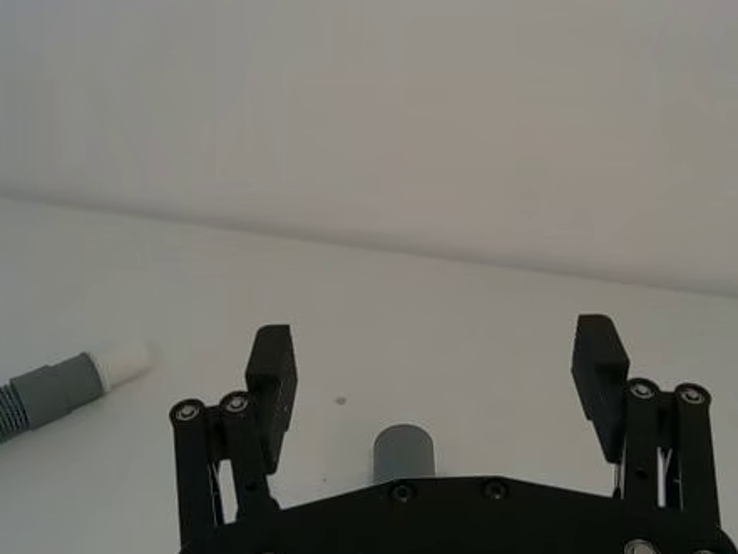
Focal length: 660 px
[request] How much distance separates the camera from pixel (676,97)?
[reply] 375mm
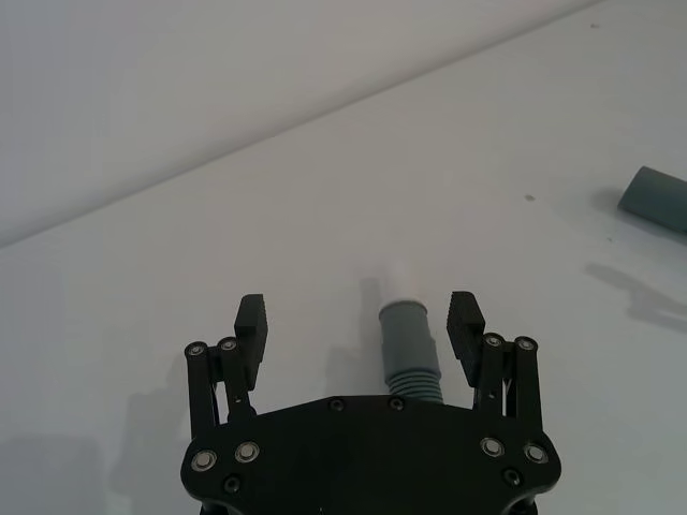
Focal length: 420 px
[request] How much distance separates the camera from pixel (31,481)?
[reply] 173mm
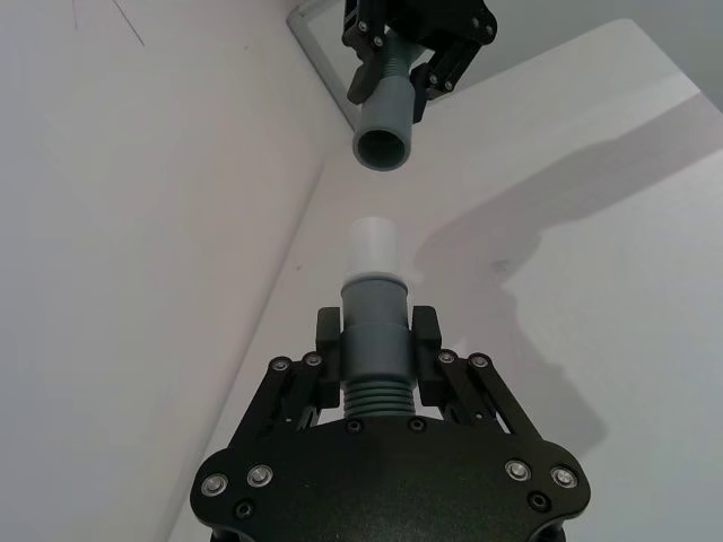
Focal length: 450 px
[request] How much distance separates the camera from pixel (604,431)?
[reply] 232mm
